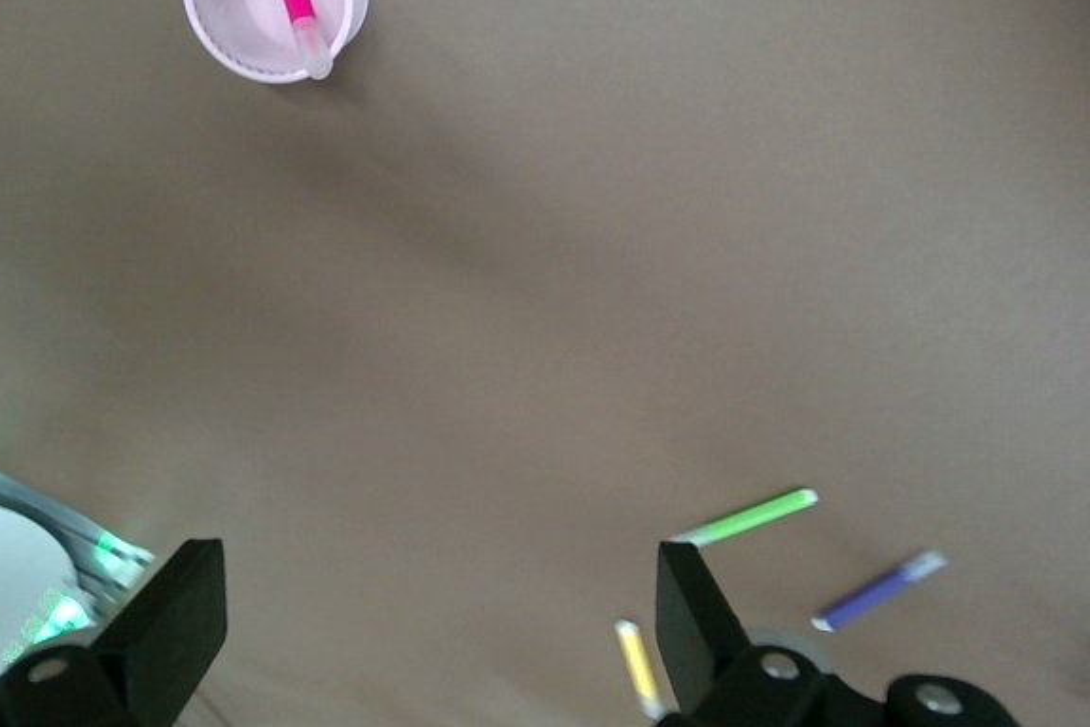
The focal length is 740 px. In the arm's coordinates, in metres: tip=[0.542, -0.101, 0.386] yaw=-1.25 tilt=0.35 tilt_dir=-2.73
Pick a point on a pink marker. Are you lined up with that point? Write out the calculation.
Pink marker: at (315, 50)
Going straight down, the gripper lands at: (454, 135)
Error right in the picture ≈ -0.072 m
Error up in the picture ≈ 0.073 m
Picture right, in the arm's axes = (cos(yaw), sin(yaw)) = (cos(-1.25), sin(-1.25)) = (0.315, -0.949)
Picture up, in the arm's axes = (-sin(yaw), cos(yaw)) = (0.949, 0.315)
Move = error right · picture right + error up · picture up = -0.072 · (0.315, -0.949) + 0.073 · (0.949, 0.315) = (0.047, 0.091) m
Target = tip + move = (0.542, -0.101) + (0.047, 0.091) = (0.589, -0.010) m
Length of the move = √(0.047² + 0.091²) = 0.102 m
Lined up (within 0.02 m)? 0.102 ≥ 0.02, so no
